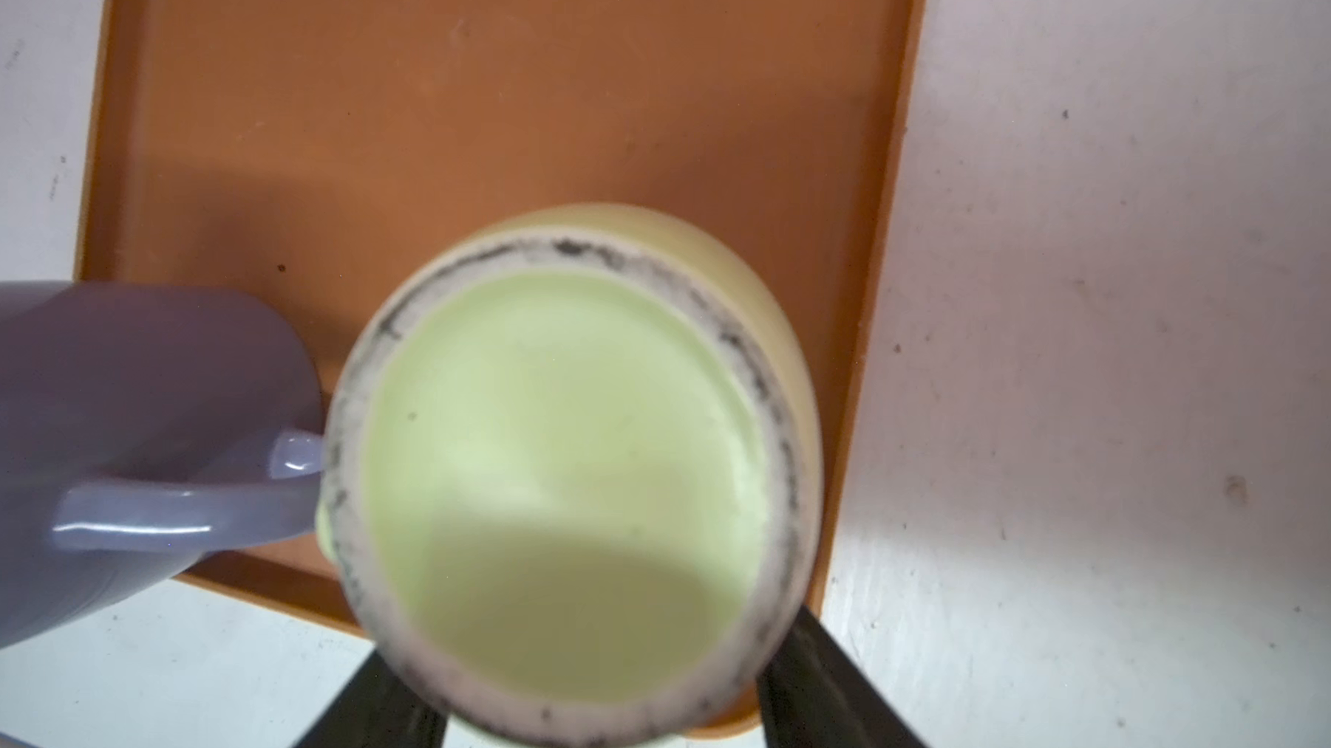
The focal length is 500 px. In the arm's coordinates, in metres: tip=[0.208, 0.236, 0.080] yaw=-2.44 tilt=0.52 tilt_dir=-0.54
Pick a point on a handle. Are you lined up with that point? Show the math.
Handle: pixel (113, 513)
Where the gripper would land: (627, 485)
Error right in the picture ≈ -0.104 m
Error up in the picture ≈ 0.010 m (as if seen from straight overhead; perspective puts the point's pixel below the landing spot)
Picture right, in the arm's axes = (cos(yaw), sin(yaw)) = (cos(-2.44), sin(-2.44)) = (-0.764, -0.645)
Picture up, in the arm's axes = (-sin(yaw), cos(yaw)) = (0.645, -0.764)
Move = error right × picture right + error up × picture up = -0.104 × (-0.764, -0.645) + 0.010 × (0.645, -0.764) = (0.086, 0.059) m
Target = tip + move = (0.208, 0.236) + (0.086, 0.059) = (0.294, 0.295) m
Length of the move = √(0.086² + 0.059²) = 0.104 m
Lined up (within 0.02 m)? 0.104 ≥ 0.02, so no
